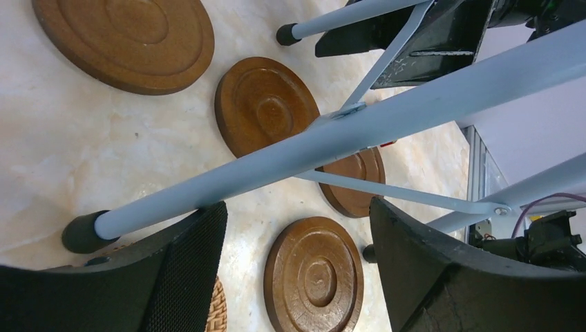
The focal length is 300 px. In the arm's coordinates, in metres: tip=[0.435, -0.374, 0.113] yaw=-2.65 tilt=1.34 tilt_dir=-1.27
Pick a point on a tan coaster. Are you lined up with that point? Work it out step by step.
Tan coaster: pixel (220, 314)
Going straight down, the gripper lands at: (219, 230)
Gap right in the image: about 0.006 m
Gap up in the image: about -0.054 m
Image right, in the arm's axes = (cos(yaw), sin(yaw)) = (cos(-2.65), sin(-2.65)) = (-0.882, -0.472)
Image up, in the arm's axes = (-sin(yaw), cos(yaw)) = (0.472, -0.882)
Move = gap right * image right + gap up * image up = 0.006 * (-0.882, -0.472) + (-0.054) * (0.472, -0.882) = (-0.031, 0.045) m
New position = tip + move = (0.435, -0.374) + (-0.031, 0.045) = (0.404, -0.329) m
Distance to move = sqrt((-0.031)^2 + 0.045^2) = 0.055 m
Lined up (within 0.02 m)? 0.055 >= 0.02, so no
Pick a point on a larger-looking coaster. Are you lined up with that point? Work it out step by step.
Larger-looking coaster: pixel (267, 111)
Going straight down, the gripper lands at: (219, 230)
Gap right in the image: about 0.028 m
Gap up in the image: about 0.105 m
Image right, in the arm's axes = (cos(yaw), sin(yaw)) = (cos(-2.65), sin(-2.65)) = (-0.882, -0.472)
Image up, in the arm's axes = (-sin(yaw), cos(yaw)) = (0.472, -0.882)
Move = gap right * image right + gap up * image up = 0.028 * (-0.882, -0.472) + 0.105 * (0.472, -0.882) = (0.025, -0.106) m
New position = tip + move = (0.435, -0.374) + (0.025, -0.106) = (0.460, -0.480) m
Distance to move = sqrt(0.025^2 + (-0.106)^2) = 0.109 m
Lined up (within 0.02 m)? 0.109 >= 0.02, so no
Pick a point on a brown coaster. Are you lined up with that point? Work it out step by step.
Brown coaster: pixel (137, 41)
Going straight down, the gripper lands at: (219, 230)
Gap right in the image: about -0.081 m
Gap up in the image: about 0.112 m
Image right, in the arm's axes = (cos(yaw), sin(yaw)) = (cos(-2.65), sin(-2.65)) = (-0.882, -0.472)
Image up, in the arm's axes = (-sin(yaw), cos(yaw)) = (0.472, -0.882)
Move = gap right * image right + gap up * image up = -0.081 * (-0.882, -0.472) + 0.112 * (0.472, -0.882) = (0.124, -0.061) m
New position = tip + move = (0.435, -0.374) + (0.124, -0.061) = (0.559, -0.435) m
Distance to move = sqrt(0.124^2 + (-0.061)^2) = 0.138 m
Lined up (within 0.02 m)? 0.138 >= 0.02, so no
